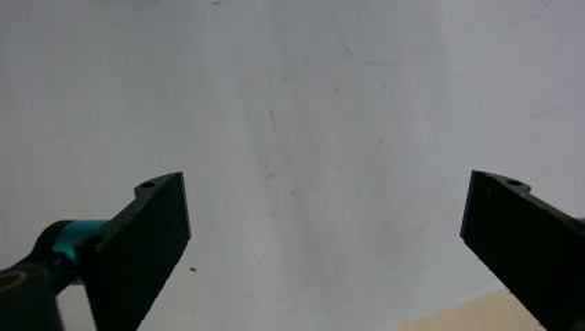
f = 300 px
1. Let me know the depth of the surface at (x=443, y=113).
roughly 225 mm
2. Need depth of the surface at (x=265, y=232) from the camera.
roughly 220 mm
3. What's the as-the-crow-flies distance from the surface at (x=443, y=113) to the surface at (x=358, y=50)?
roughly 80 mm
